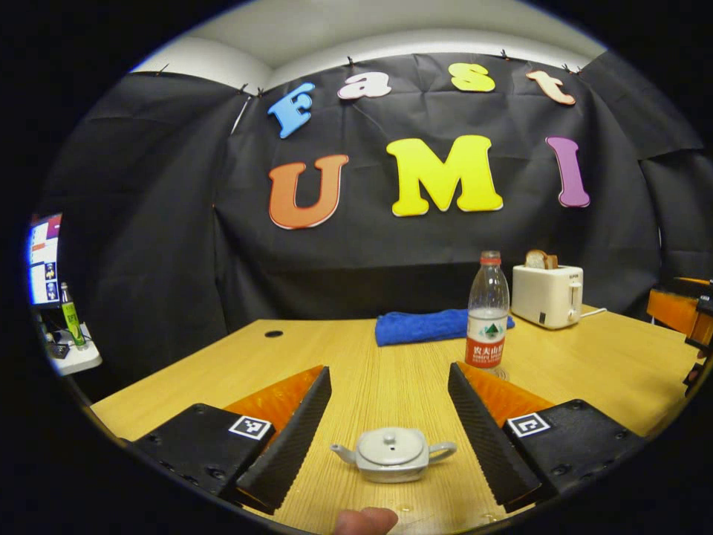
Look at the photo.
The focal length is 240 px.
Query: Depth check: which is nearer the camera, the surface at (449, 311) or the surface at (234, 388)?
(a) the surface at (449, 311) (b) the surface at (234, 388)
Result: b
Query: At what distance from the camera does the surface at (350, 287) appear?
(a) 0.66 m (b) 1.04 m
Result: a
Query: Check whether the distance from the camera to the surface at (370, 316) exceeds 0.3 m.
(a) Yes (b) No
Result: a
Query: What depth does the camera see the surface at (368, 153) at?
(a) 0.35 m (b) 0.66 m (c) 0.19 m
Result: b
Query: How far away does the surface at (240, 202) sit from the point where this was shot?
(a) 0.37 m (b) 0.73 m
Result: b
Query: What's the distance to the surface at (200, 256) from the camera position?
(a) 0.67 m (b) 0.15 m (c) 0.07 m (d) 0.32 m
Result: a
